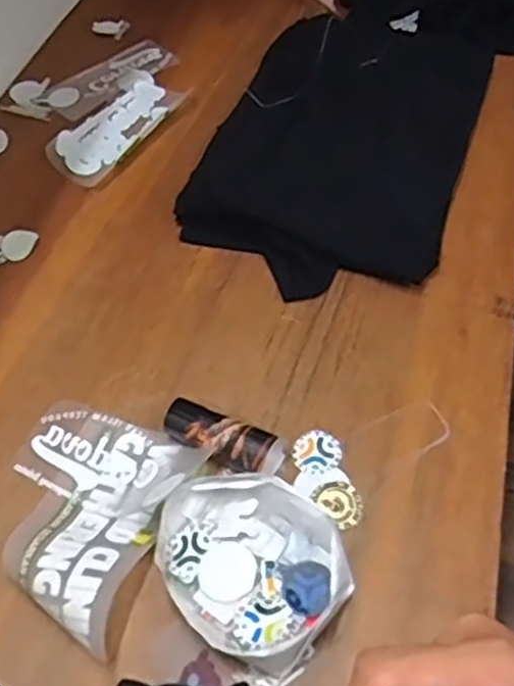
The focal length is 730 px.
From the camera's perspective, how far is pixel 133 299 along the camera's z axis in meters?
0.996

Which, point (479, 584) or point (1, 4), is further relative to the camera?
point (1, 4)

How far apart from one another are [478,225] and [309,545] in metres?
0.536

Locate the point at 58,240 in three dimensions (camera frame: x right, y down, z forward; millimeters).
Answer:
(-288, -150, 1074)

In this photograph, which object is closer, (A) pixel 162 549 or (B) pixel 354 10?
(A) pixel 162 549

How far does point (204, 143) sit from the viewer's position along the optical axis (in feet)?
3.910

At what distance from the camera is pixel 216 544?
0.795 metres

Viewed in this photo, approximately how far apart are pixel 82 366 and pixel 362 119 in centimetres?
59.5

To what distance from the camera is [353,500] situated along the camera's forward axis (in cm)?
82.5

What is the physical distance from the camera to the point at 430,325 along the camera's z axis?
3.145 ft

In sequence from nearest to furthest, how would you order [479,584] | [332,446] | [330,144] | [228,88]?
1. [479,584]
2. [332,446]
3. [330,144]
4. [228,88]

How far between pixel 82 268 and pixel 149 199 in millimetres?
160

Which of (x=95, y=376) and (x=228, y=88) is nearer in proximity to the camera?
(x=95, y=376)

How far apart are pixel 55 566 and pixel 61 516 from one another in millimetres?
79

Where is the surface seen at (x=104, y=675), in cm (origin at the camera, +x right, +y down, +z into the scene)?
(-14.5, 31.8, 74.3)

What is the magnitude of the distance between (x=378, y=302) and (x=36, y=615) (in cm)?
54.5

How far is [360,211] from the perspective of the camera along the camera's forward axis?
3.405 ft

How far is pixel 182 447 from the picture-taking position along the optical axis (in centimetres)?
87.2

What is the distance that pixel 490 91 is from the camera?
122.7 cm

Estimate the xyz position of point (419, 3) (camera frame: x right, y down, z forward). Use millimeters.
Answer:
(298, -622, 1286)

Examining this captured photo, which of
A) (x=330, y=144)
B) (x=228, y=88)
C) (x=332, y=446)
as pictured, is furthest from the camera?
(x=228, y=88)

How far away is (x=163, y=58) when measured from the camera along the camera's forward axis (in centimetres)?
131.3

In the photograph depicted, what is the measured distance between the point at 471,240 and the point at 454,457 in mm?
343
